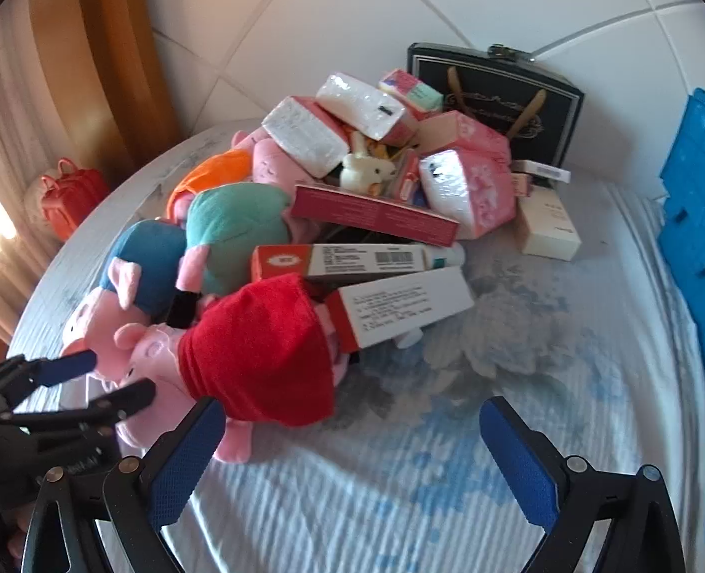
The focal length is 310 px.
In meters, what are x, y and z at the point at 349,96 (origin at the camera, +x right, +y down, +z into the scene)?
(-0.003, -0.191, 0.268)

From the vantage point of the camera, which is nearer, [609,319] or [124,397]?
[124,397]

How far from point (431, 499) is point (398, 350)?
12.6cm

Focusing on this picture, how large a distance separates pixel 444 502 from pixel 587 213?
0.458 metres

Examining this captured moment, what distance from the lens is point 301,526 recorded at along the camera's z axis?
0.554 ft

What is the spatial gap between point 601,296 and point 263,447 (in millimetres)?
391

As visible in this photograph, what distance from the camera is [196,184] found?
0.276 m

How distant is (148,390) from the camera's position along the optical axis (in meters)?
0.159

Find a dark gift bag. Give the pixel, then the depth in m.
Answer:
[499, 97], 0.359 m

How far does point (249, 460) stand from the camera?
20.0 cm

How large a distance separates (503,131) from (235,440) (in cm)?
52.2

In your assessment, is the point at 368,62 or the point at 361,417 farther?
the point at 368,62

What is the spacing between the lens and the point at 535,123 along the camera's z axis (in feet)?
1.202

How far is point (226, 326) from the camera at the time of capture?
0.574 feet

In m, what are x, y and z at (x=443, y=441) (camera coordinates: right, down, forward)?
(0.069, 0.116, 0.206)

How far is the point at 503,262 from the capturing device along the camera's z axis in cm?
31.5

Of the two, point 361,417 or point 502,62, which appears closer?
point 361,417

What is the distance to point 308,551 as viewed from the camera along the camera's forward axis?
156 mm

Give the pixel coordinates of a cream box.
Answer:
(549,227)
